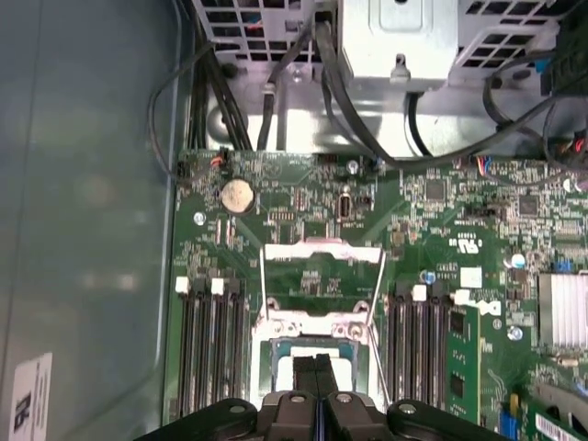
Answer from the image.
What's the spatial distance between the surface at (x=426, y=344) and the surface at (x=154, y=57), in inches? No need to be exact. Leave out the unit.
9
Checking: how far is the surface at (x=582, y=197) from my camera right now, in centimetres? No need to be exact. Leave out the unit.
23
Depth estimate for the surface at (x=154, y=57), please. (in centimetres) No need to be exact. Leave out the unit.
20
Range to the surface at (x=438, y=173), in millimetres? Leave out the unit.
228
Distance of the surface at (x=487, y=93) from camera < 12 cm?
no
